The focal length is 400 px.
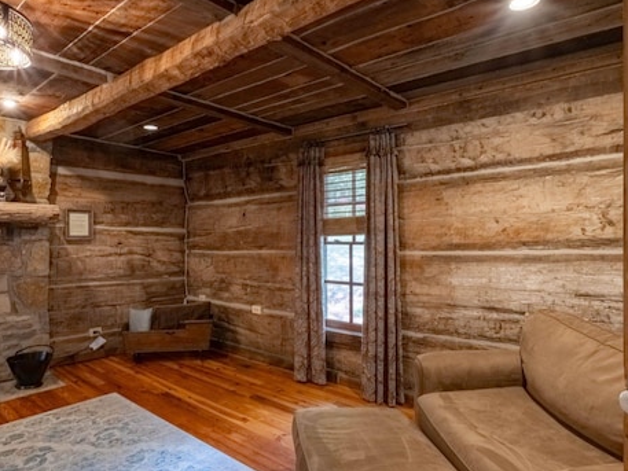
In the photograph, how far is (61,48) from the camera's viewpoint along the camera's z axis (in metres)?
2.41

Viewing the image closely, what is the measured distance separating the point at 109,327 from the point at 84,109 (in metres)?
2.59

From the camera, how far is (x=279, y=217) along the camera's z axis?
14.1 ft

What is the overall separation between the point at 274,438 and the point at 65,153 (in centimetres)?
366

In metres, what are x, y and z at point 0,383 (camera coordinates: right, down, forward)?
(-2.91, 1.38, 3.60)

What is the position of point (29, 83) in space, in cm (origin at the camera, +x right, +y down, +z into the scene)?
(-210, -112, 290)

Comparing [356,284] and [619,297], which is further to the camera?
[356,284]

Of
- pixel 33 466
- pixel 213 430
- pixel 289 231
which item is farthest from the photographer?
pixel 289 231

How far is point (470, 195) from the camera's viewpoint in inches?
121

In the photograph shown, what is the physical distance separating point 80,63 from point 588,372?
340 centimetres

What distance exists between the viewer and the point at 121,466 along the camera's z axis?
2345 millimetres

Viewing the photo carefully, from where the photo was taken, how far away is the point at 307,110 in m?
3.59

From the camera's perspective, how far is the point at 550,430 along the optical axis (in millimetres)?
1863

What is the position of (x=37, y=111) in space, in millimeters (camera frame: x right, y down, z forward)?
(-2530, -1129, 3601)

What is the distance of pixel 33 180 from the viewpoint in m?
3.91

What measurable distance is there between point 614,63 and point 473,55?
31.9 inches

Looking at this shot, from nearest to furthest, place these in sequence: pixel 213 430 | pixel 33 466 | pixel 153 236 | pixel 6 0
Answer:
pixel 6 0, pixel 33 466, pixel 213 430, pixel 153 236

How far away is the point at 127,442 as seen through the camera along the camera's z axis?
2.61 m

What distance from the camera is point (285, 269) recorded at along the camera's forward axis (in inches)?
168

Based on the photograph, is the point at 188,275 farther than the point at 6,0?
Yes

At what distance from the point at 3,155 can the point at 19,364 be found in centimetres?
187

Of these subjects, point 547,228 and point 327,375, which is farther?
point 327,375

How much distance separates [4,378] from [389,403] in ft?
11.6
